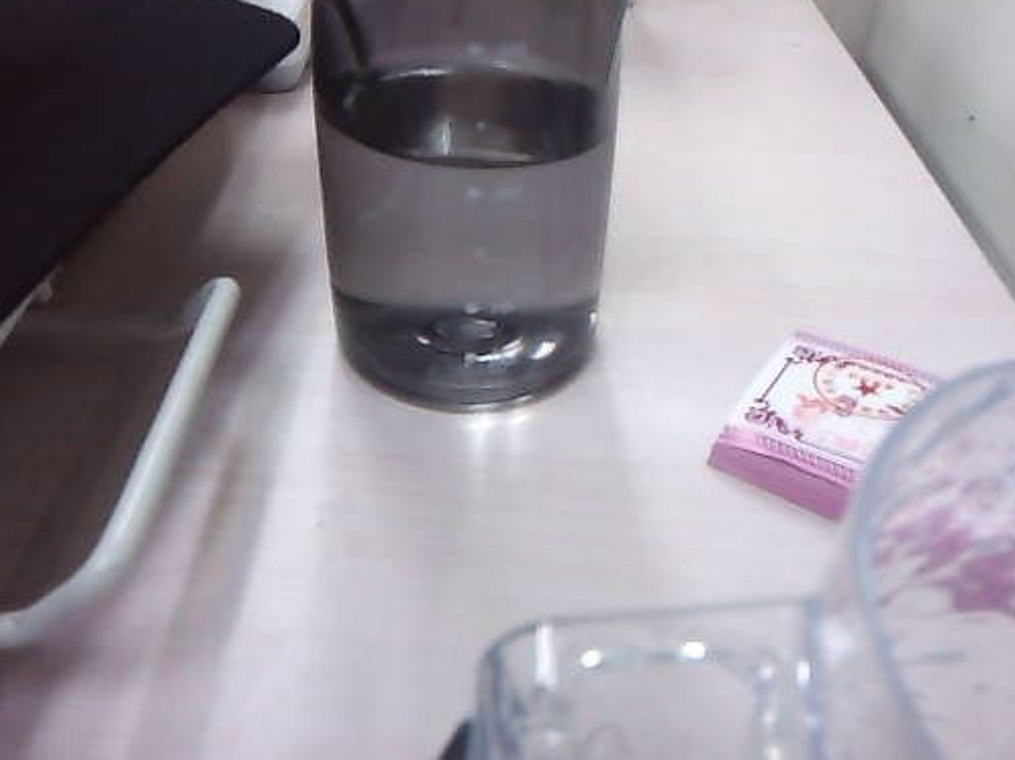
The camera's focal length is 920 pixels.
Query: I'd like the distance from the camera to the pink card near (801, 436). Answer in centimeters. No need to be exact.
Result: Approx. 22 cm
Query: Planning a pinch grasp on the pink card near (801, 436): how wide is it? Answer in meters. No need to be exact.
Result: Approx. 0.04 m
